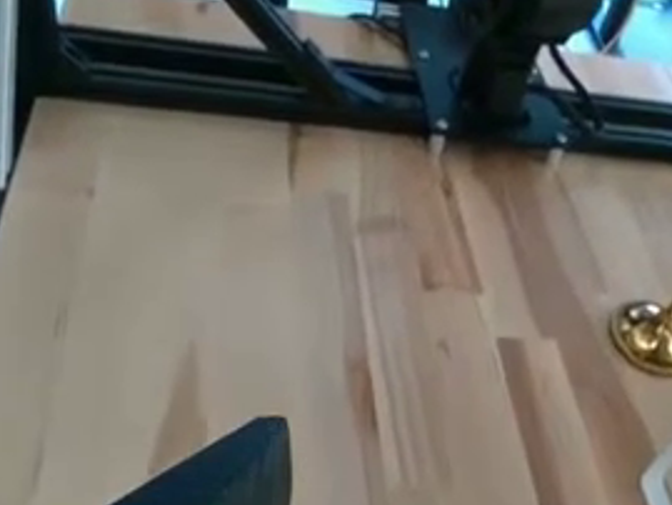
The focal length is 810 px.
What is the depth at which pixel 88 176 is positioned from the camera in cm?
59.0

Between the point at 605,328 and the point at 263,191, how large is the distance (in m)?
0.267

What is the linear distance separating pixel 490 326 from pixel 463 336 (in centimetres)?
2.4

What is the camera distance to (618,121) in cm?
75.0

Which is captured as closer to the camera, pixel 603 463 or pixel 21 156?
pixel 603 463

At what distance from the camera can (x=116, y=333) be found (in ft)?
1.614

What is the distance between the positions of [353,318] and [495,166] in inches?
8.92

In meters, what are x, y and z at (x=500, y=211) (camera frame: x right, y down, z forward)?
(0.132, -0.032, 0.636)

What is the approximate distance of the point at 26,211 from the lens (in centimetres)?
55.6

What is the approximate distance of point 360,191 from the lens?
62.7cm

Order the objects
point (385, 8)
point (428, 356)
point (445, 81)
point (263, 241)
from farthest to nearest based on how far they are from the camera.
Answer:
point (385, 8) > point (445, 81) > point (263, 241) > point (428, 356)

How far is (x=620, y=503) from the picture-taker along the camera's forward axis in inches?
17.75

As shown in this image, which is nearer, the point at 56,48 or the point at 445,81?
the point at 56,48

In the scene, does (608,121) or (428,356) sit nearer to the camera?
(428,356)

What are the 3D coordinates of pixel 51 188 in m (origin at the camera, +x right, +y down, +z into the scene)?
(-0.188, -0.041, 0.575)

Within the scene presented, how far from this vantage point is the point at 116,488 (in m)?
0.419

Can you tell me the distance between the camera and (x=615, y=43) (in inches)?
108.28

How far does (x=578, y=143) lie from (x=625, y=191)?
61 millimetres

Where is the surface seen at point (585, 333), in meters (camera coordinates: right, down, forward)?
(0.176, 0.057, 0.550)

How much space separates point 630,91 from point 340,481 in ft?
1.802

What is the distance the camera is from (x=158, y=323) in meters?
0.503

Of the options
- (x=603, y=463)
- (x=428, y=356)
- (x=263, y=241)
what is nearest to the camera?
(x=603, y=463)

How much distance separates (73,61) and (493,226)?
0.337 meters
